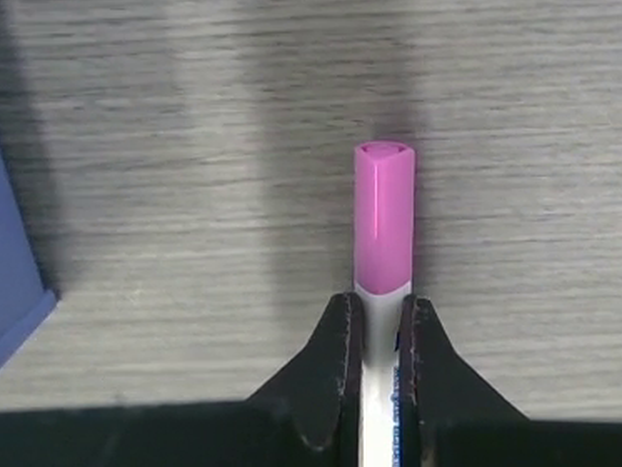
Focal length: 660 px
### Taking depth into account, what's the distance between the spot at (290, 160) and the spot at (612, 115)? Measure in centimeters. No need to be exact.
7 cm

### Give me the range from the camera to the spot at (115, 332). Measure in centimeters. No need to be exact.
17 cm

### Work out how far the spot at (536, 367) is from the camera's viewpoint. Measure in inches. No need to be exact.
6 in

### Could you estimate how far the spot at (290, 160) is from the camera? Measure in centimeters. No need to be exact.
15 cm

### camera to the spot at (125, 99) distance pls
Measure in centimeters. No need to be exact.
15 cm

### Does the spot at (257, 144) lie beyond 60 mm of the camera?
yep

